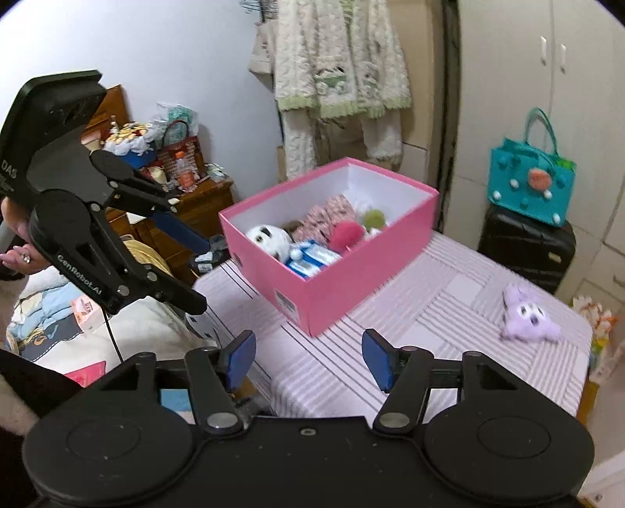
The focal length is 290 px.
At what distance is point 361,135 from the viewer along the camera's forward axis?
1.365m

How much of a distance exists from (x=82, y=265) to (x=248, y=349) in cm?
10.2

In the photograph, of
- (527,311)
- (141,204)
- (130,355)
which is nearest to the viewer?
(141,204)

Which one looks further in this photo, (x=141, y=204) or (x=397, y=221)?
(x=397, y=221)

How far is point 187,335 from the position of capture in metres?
0.776

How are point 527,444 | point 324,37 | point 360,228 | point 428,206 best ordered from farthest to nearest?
point 324,37
point 360,228
point 428,206
point 527,444

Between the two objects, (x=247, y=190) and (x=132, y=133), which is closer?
(x=132, y=133)

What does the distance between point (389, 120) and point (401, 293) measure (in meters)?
1.038

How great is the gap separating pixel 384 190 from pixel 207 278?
354 millimetres

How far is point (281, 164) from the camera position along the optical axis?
154.2 centimetres

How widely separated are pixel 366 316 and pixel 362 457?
35.9 cm

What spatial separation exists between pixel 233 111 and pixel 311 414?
150.7 cm

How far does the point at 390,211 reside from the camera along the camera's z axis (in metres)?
0.523

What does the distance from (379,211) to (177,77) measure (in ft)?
4.060

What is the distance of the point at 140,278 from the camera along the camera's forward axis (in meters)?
0.154

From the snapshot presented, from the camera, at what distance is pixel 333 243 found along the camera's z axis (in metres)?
0.473

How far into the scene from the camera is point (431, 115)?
3.483 feet

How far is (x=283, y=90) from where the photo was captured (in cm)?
84.0

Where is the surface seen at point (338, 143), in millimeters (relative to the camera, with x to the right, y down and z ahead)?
(173, -703, 1491)

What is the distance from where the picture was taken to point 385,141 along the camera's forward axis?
48.02 inches

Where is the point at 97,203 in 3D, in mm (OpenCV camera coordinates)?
(-142, -46, 156)

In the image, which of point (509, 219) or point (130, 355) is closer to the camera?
point (130, 355)

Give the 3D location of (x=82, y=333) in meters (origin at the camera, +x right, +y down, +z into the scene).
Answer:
(-0.698, 0.193, 0.690)
